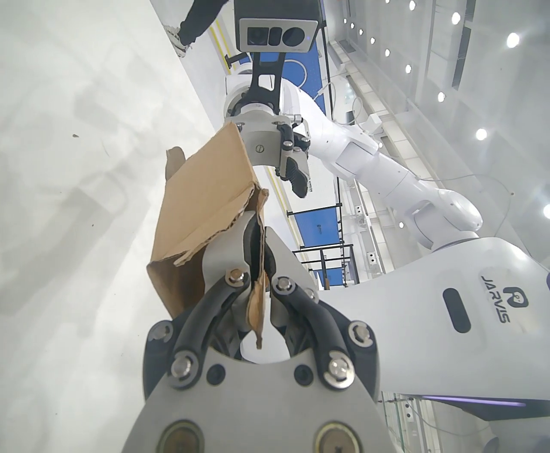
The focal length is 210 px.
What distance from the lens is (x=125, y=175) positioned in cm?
28.6

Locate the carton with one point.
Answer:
[202,206]

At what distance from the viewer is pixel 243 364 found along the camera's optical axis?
0.060 meters

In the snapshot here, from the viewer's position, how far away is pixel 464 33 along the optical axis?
2.947 metres

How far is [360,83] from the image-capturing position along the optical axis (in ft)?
18.089

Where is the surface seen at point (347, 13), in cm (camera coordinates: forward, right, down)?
(493.4, 223.3, -570.1)

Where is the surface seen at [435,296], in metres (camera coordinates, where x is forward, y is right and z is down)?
(0.333, 0.293, 0.112)

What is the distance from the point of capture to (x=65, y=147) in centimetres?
21.3

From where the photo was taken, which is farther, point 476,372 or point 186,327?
point 476,372

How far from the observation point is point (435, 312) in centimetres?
32.2

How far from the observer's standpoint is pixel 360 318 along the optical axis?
15.86 inches

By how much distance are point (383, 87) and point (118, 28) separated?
7.061 metres

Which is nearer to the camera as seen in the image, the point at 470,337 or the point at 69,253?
the point at 69,253

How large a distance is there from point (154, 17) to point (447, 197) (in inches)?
28.72

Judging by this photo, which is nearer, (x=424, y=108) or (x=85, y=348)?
(x=85, y=348)

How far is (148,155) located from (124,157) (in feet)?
0.157

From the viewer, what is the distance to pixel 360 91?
18.077ft

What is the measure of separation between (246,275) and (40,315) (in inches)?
8.65
